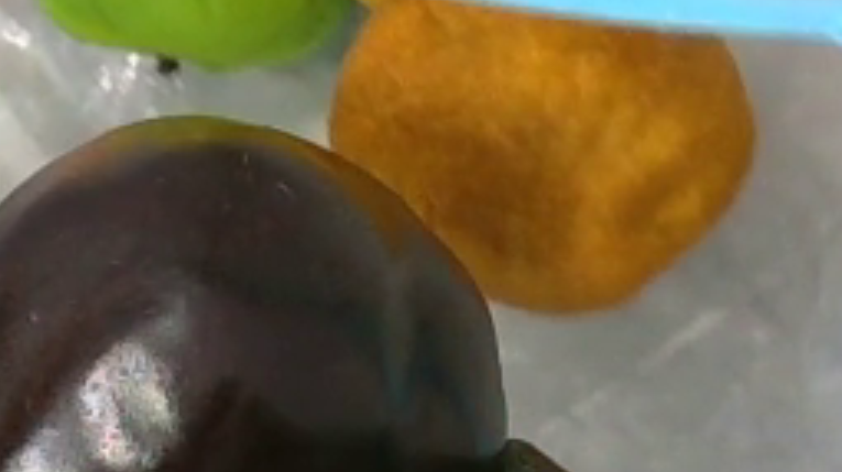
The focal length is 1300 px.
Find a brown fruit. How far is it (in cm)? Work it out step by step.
Position in the image: (576, 153)
Endpoints: (332, 131), (737, 191)
Size in pixels = sqrt((737 - 332)**2 + (191 - 131)**2) = 409 px
Actual size ~ 6.3 cm
Distance from the camera = focal length * actual size / size in pixels = 1300 * 6.3 / 409 = 20.0 cm
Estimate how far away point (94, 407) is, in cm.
11.6
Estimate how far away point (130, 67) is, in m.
0.328
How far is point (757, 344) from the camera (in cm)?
25.3
